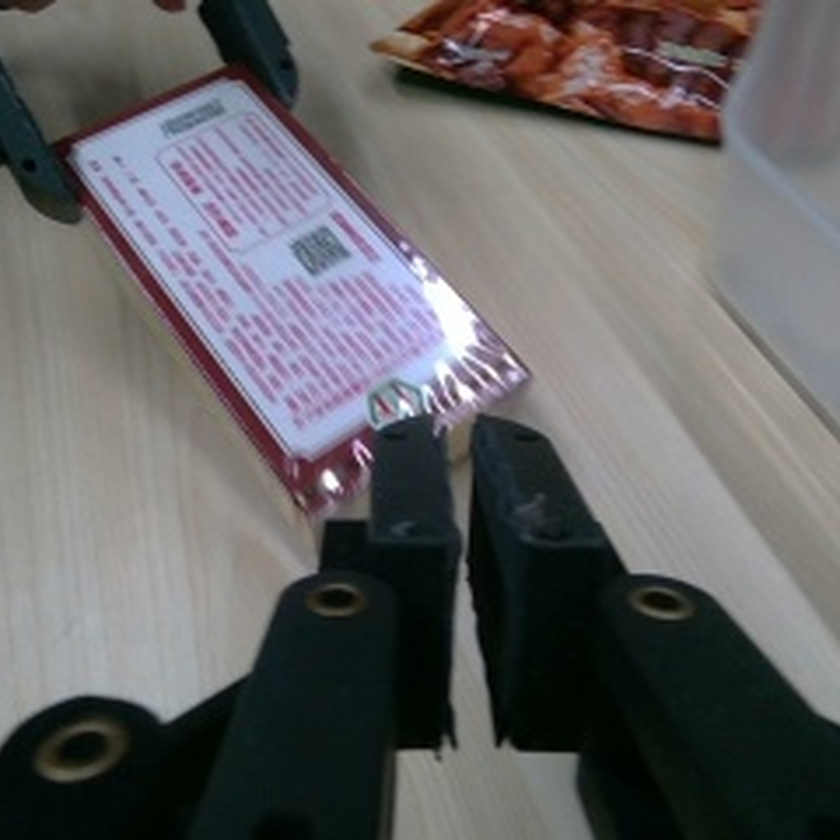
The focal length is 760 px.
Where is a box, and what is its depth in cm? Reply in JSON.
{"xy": [281, 285], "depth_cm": 17.6}
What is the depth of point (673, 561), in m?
0.167
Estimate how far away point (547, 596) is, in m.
0.071
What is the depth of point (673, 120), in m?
0.249
